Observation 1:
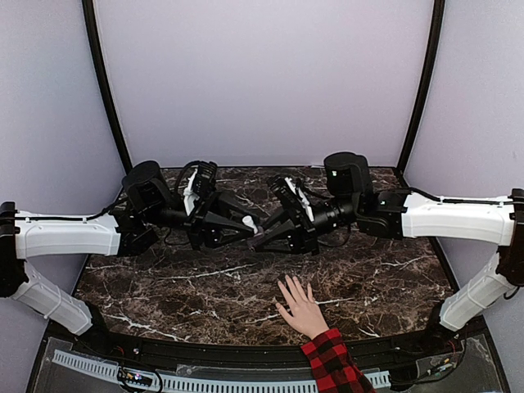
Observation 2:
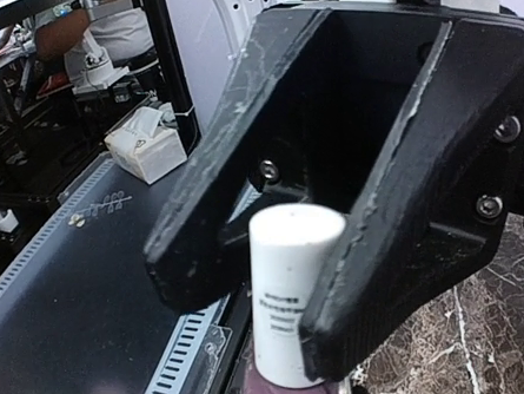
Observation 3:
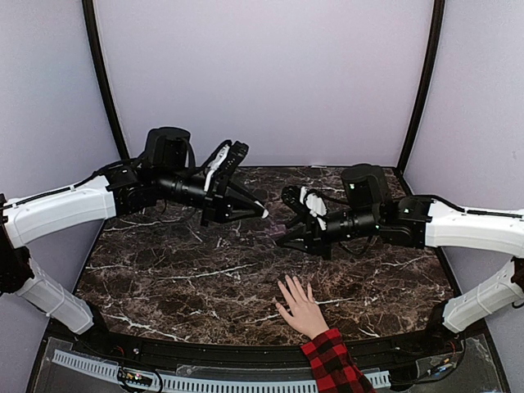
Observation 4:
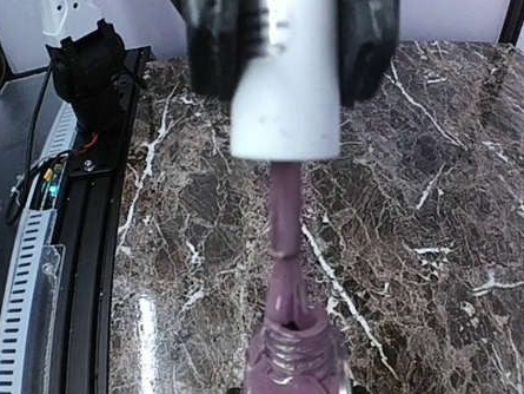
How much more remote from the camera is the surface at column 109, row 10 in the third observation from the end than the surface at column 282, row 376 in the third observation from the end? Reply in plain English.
0.697 meters, approximately.
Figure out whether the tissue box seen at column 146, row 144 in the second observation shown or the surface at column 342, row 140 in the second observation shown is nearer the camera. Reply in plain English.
Looks like the surface at column 342, row 140 in the second observation shown.
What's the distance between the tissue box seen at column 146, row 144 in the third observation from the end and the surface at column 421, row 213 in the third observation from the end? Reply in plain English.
They're about 0.670 meters apart.
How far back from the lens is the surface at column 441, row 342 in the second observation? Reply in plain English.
Its depth is about 0.365 meters.
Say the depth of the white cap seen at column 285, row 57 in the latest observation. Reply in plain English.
0.050 meters or so.
